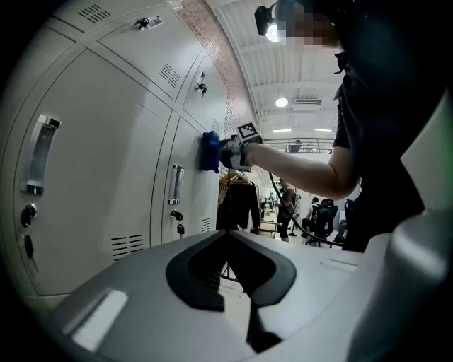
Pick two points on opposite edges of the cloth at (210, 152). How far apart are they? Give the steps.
Physical size ≈ 14.3 cm
Opposite edges: (209, 170), (212, 130)
Apparent size = √((212 − 209)² + (170 − 130)²) = 40 px
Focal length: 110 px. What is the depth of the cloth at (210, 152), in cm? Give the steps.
Depth = focal length × physical size ÷ apparent size = 110 × 14.3 ÷ 40 = 39.3 cm
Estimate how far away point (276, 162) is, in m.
0.300
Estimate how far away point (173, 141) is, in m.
0.260
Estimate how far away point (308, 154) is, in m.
4.059
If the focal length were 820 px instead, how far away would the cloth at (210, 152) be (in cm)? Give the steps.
Depth = focal length × physical size ÷ apparent size = 820 × 14.3 ÷ 40 = 293.1 cm
